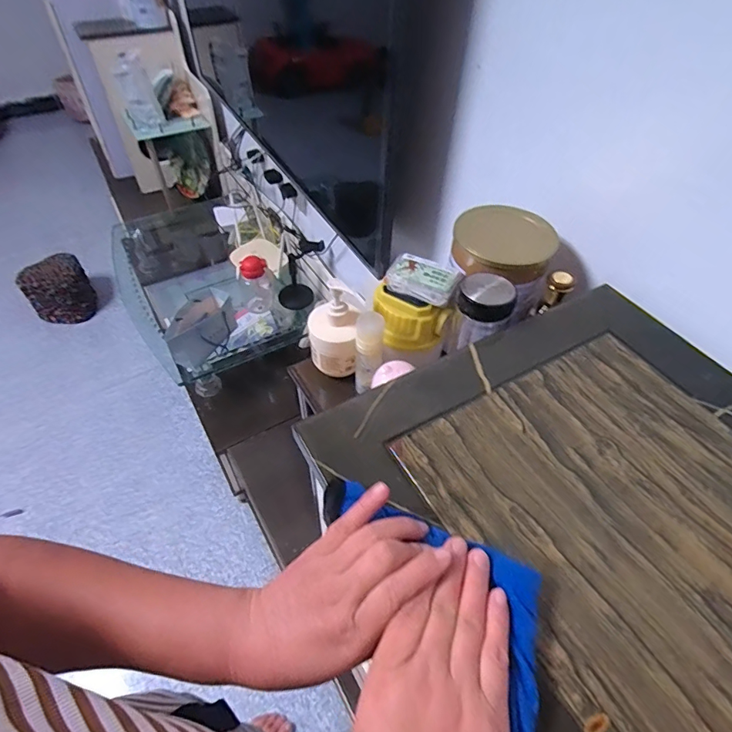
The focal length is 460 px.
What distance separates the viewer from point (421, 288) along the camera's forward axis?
0.576m

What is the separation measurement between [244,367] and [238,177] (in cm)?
65.2

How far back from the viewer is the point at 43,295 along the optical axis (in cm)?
191.3

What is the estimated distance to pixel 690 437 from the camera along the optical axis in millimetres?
440

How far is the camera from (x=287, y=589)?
0.344 m

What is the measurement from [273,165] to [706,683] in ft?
4.988

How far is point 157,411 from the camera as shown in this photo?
179.0cm

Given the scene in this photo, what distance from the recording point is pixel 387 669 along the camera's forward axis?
0.948 ft

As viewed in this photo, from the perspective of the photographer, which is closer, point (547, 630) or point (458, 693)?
point (458, 693)

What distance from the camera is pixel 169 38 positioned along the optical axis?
1.650 m

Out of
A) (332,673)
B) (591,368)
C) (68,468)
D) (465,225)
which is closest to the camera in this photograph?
(332,673)

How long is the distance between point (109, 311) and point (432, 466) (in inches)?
80.10

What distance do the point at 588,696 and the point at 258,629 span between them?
0.742 ft

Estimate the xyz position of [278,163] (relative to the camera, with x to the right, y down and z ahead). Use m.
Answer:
(-0.281, -0.650, 1.495)

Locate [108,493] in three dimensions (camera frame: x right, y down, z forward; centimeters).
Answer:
(-85.5, 42.3, 154.3)

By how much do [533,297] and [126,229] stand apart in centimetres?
172.9

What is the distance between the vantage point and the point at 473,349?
0.505 metres

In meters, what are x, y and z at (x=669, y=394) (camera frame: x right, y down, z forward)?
(0.308, 0.029, 0.472)

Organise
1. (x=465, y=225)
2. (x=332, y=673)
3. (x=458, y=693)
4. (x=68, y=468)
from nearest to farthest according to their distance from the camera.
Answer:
(x=458, y=693) < (x=332, y=673) < (x=465, y=225) < (x=68, y=468)

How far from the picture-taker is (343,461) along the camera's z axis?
41.0cm

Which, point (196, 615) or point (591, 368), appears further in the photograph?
point (591, 368)

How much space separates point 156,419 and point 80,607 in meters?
1.553
